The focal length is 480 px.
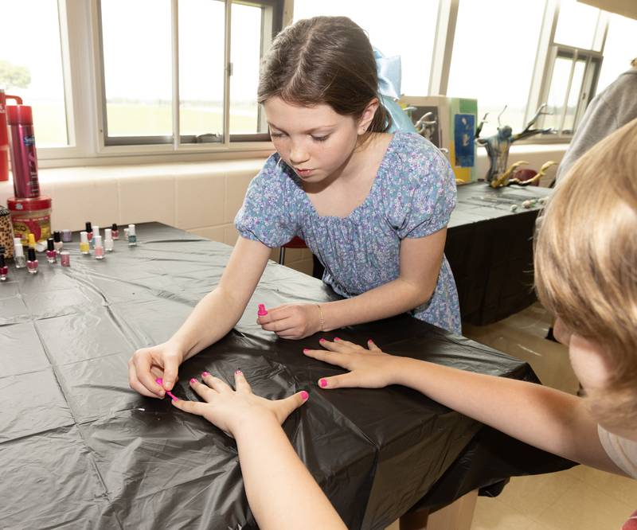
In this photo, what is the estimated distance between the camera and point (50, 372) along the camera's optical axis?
70 cm

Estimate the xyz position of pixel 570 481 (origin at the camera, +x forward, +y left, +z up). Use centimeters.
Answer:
(156, -82, -70)

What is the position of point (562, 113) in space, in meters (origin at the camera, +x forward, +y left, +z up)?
(4.30, -2.19, 1.36)

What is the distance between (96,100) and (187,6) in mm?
541

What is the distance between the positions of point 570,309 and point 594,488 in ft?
4.80

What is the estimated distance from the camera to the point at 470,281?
84.4 inches

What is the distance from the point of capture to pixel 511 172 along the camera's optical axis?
2926 mm

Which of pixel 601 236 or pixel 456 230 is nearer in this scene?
pixel 601 236

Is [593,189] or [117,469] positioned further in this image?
[117,469]

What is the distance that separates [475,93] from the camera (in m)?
3.66

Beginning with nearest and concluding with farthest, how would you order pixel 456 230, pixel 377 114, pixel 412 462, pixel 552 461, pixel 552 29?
1. pixel 412 462
2. pixel 552 461
3. pixel 377 114
4. pixel 456 230
5. pixel 552 29

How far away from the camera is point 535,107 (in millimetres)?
4125

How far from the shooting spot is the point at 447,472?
0.81m

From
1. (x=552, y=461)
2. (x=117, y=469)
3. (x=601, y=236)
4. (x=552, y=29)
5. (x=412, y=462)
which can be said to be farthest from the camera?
(x=552, y=29)

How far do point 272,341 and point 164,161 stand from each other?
4.79ft

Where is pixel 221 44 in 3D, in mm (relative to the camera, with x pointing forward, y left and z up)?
(2072, 419, 953)

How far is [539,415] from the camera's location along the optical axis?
2.27ft

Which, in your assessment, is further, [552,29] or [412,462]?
[552,29]

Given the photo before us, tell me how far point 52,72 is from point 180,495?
1738 millimetres

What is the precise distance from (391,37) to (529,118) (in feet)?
6.14

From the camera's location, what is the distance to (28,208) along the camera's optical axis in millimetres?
1269

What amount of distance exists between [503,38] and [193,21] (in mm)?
2744

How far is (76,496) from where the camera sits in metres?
0.48
